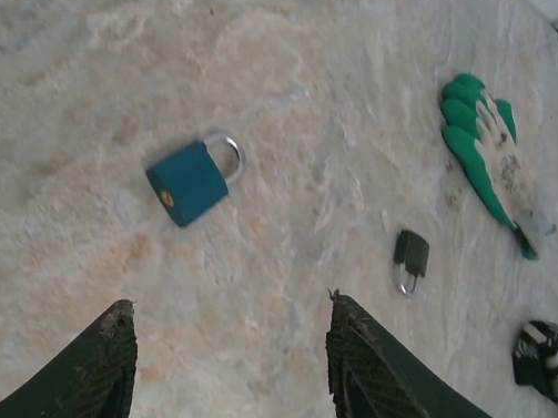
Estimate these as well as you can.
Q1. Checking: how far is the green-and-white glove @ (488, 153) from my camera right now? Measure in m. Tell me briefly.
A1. From the lens, the green-and-white glove @ (488, 153) is about 0.434 m away.

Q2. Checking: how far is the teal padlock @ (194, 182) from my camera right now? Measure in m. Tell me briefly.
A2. From the lens, the teal padlock @ (194, 182) is about 0.238 m away.

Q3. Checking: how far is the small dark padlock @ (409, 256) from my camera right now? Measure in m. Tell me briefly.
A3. From the lens, the small dark padlock @ (409, 256) is about 0.340 m away.

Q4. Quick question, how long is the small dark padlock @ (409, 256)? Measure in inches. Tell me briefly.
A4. The longest measurement of the small dark padlock @ (409, 256) is around 2.0 in.

